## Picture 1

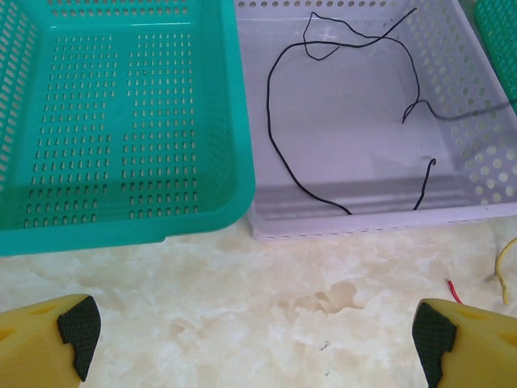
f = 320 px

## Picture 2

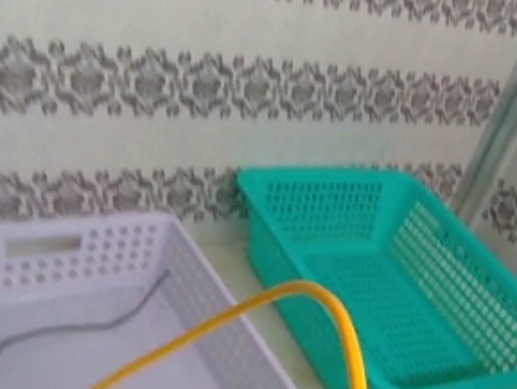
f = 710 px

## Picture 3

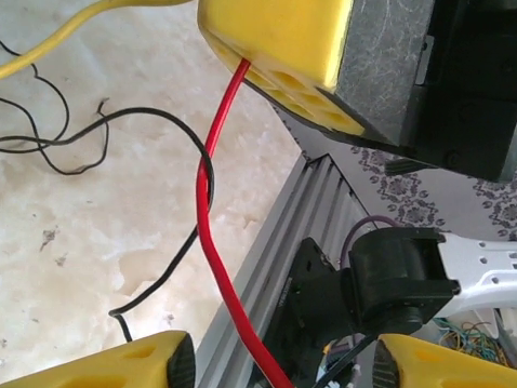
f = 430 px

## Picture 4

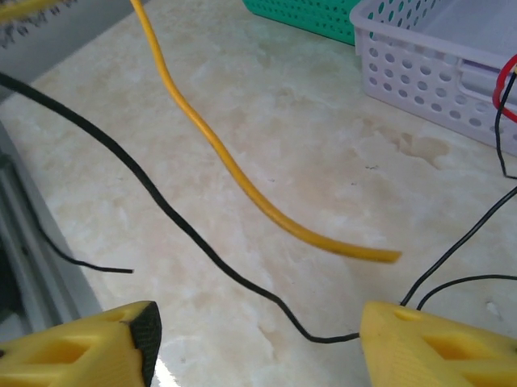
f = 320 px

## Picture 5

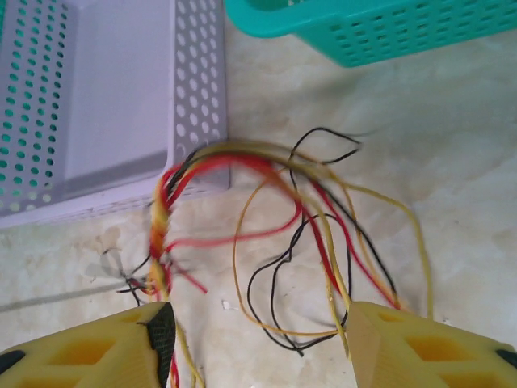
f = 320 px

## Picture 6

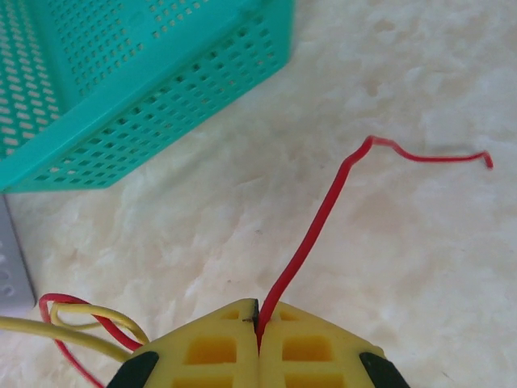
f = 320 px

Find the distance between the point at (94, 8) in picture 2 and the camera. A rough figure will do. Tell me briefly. Maybe 633 millimetres.
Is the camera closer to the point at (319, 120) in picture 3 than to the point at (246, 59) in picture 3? no
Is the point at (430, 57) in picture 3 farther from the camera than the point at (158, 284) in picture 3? no
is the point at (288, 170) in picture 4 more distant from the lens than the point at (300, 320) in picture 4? yes
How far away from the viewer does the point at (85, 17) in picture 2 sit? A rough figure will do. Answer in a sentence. That's 635 millimetres.
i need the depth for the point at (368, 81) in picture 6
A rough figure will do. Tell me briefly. Approximately 219 millimetres.
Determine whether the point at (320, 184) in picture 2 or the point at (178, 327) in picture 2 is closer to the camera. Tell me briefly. Going with the point at (178, 327) in picture 2.
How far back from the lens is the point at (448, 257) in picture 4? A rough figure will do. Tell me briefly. Looks like 212 millimetres.
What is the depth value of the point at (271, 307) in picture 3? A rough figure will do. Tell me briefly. Depth: 402 millimetres.
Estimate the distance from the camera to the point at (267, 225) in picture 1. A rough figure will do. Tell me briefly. About 233 millimetres from the camera.
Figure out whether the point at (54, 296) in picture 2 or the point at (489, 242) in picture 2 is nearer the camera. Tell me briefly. The point at (54, 296) in picture 2, I think.
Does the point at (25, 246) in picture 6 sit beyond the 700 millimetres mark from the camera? no
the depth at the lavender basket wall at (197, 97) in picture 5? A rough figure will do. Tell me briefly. Somewhere near 233 millimetres.
